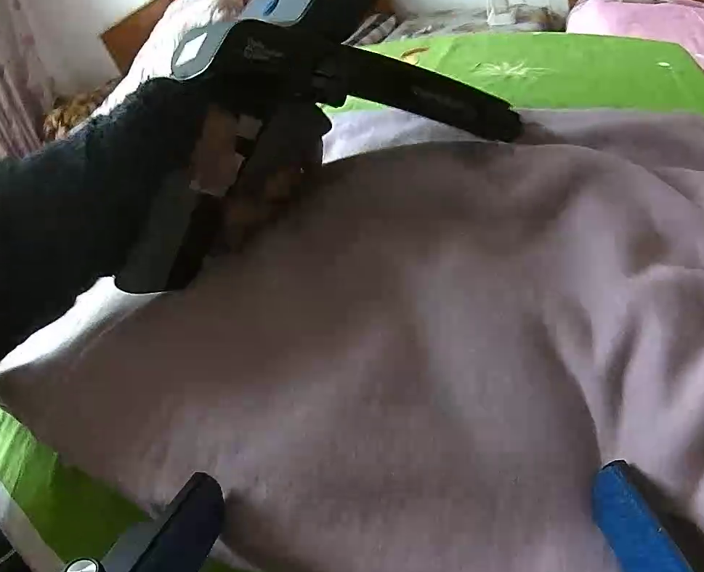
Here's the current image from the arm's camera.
Input: Is distance camera to the surface at column 187, row 14 smaller than 800mm?
Output: no
Input: Next: the surface at column 524, row 344 or the surface at column 229, row 142, which is closer to the camera?
Output: the surface at column 524, row 344
Input: What's the range from the camera to the surface at column 464, row 524?
Output: 98mm
Input: How far are the surface at column 187, row 14 and the surface at column 464, row 524 from each other?
Output: 1661mm
Input: Between the surface at column 380, row 387 and the surface at column 394, row 219, which is further from where the shot was taken?
Output: the surface at column 394, row 219
Input: What's the camera depth reading for the surface at column 275, row 89?
Output: 175mm
Input: From the surface at column 394, row 219, how far is the surface at column 229, row 142?
Output: 77mm
